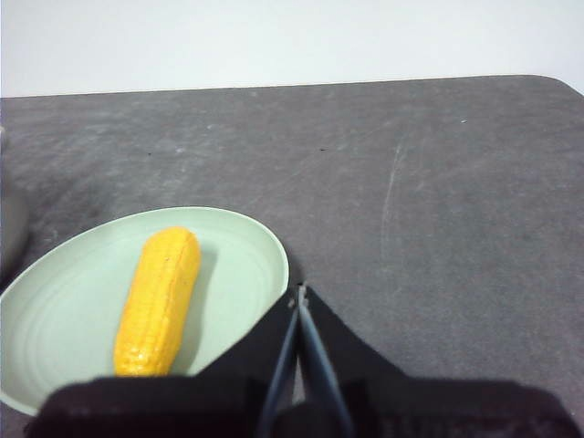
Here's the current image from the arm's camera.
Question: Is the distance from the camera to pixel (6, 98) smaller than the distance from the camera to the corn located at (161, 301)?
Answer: no

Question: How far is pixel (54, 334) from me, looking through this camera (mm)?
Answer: ~280 millimetres

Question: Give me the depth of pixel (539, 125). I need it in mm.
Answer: ~523 millimetres

